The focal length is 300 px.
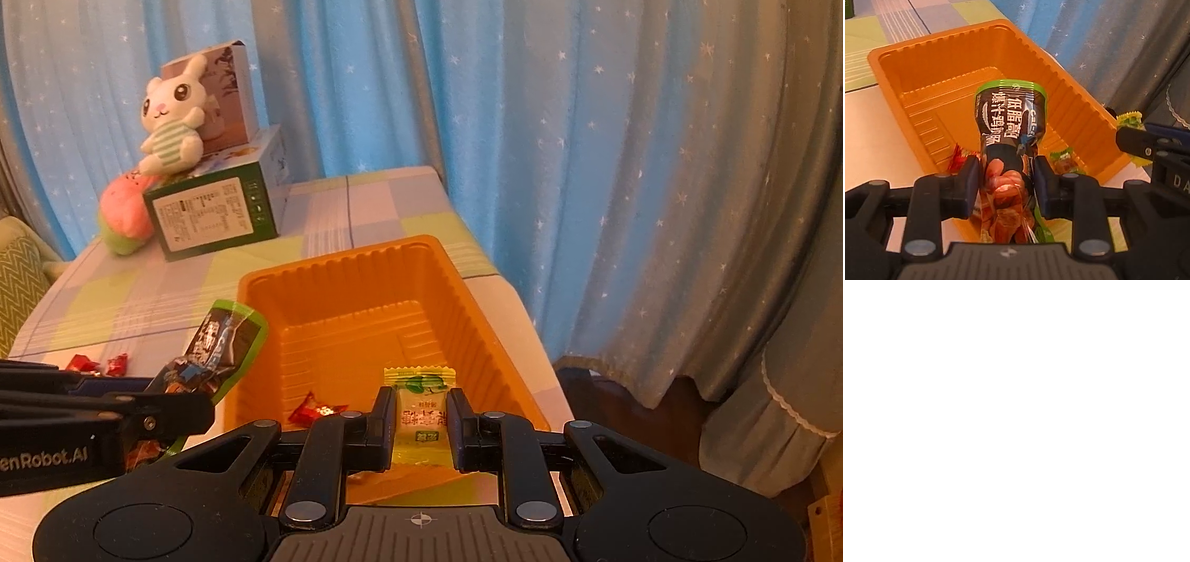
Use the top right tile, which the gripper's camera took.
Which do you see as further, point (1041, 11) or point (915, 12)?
point (1041, 11)

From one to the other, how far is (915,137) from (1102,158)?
213 millimetres

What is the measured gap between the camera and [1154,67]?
1.225 metres

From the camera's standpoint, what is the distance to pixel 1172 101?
1.153 metres

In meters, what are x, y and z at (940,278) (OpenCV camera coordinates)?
(-0.015, 0.029, 0.055)

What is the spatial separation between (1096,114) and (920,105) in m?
0.216

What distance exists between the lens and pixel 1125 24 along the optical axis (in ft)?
3.298

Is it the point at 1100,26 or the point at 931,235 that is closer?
the point at 931,235

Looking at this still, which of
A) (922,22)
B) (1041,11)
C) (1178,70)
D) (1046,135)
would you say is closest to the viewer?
(1046,135)

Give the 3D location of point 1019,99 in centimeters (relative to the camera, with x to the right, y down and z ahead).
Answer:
(0.1, -2.3, 16.8)

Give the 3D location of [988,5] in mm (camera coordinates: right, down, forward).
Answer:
(-57, -263, 544)

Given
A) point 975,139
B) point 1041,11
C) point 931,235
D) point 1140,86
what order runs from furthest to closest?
point 1140,86 > point 1041,11 > point 975,139 > point 931,235

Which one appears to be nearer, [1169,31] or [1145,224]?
[1145,224]

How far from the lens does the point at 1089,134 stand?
0.351 m

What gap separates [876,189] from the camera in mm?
91

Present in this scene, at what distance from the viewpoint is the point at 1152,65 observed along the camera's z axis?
1229 mm

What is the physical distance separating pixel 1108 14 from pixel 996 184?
3.403 ft

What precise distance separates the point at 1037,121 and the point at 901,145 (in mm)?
216

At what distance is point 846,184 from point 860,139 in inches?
2.39

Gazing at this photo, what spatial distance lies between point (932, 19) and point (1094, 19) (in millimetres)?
737

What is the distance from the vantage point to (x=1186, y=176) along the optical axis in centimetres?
12.9

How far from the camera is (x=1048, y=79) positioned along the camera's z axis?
14.78 inches

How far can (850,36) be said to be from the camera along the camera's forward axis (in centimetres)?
40.3
